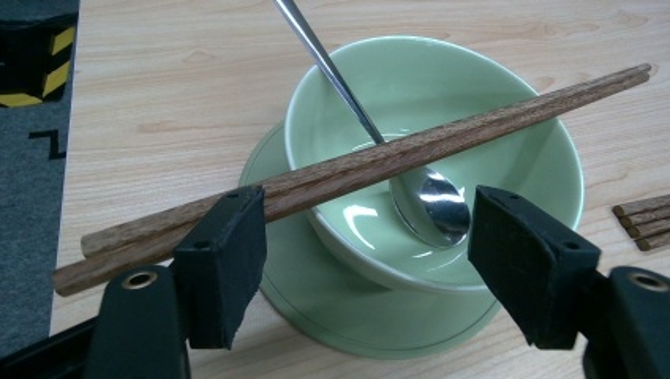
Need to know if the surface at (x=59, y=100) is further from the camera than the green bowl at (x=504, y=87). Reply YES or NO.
YES
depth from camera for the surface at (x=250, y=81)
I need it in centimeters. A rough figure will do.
23 centimeters
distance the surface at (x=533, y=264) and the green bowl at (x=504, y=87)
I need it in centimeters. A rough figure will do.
12 centimeters
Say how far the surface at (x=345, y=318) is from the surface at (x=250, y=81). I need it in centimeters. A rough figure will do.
16 centimeters
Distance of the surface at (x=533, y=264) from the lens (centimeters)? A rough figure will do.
7 centimeters
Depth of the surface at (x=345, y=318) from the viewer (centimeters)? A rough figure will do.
16 centimeters
